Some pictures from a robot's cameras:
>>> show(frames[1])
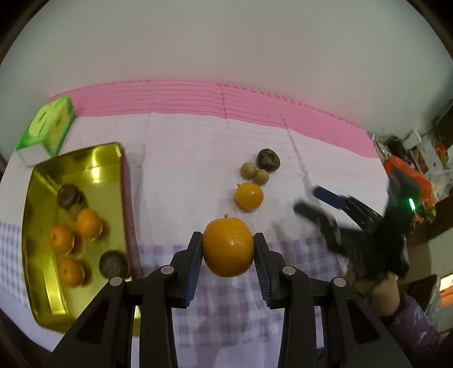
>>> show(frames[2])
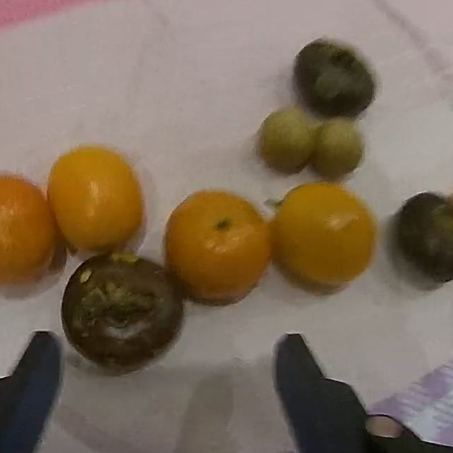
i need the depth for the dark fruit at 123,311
The depth is 5.5 inches.
